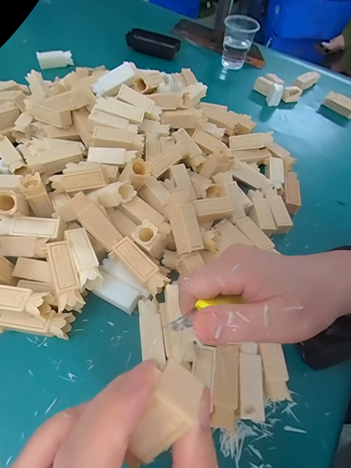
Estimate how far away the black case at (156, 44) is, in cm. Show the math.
Endpoints: (125, 36), (179, 50)
Physical size ≈ 11.8 cm
Size in the image = √((179 − 125)² + (50 − 36)²) = 56 px
Focal length ≈ 250 px
Distance = focal length × physical size ÷ size in the image = 250 × 11.8 ÷ 56 = 52.7 cm
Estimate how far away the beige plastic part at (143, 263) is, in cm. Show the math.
Endpoints: (116, 243), (162, 289)
Physical size ≈ 6.3 cm
Size in the image = √((162 − 116)² + (289 − 243)²) = 65 px
Distance = focal length × physical size ÷ size in the image = 250 × 6.3 ÷ 65 = 24.2 cm
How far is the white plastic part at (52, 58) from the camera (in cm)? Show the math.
Endpoints: (37, 61), (72, 57)
Physical size ≈ 6.5 cm
Size in the image = √((72 − 37)² + (61 − 57)²) = 35 px
Distance = focal length × physical size ÷ size in the image = 250 × 6.5 ÷ 35 = 46.4 cm
